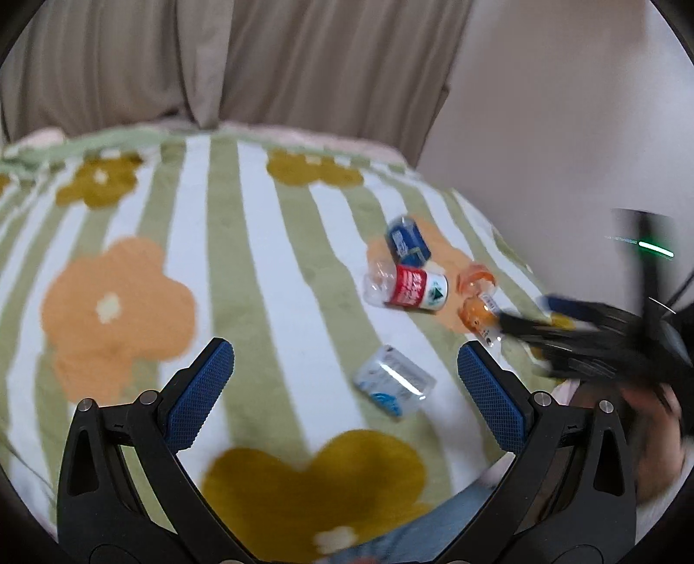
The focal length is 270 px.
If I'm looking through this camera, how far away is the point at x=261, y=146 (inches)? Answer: 25.0 in
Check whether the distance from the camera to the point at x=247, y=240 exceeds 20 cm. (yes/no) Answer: yes
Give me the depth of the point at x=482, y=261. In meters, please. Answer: 0.582 m
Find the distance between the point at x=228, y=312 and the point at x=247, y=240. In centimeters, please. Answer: 14.9 cm
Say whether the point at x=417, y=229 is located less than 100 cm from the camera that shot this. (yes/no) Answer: yes
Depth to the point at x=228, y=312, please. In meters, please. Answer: 0.313 m
